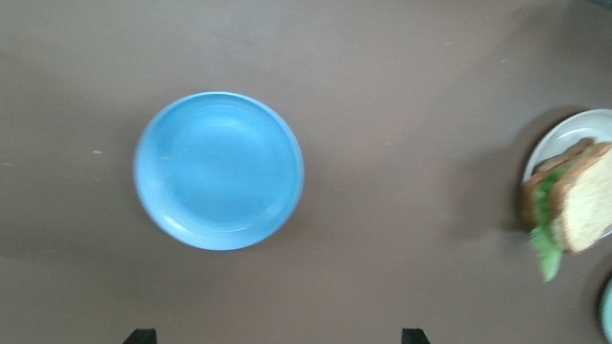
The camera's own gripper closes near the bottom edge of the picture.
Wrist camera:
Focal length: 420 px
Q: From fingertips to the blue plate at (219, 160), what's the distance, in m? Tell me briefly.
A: Something like 0.380 m.
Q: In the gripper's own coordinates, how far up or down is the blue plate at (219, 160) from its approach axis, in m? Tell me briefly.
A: It's 0.056 m up in the gripper's frame.
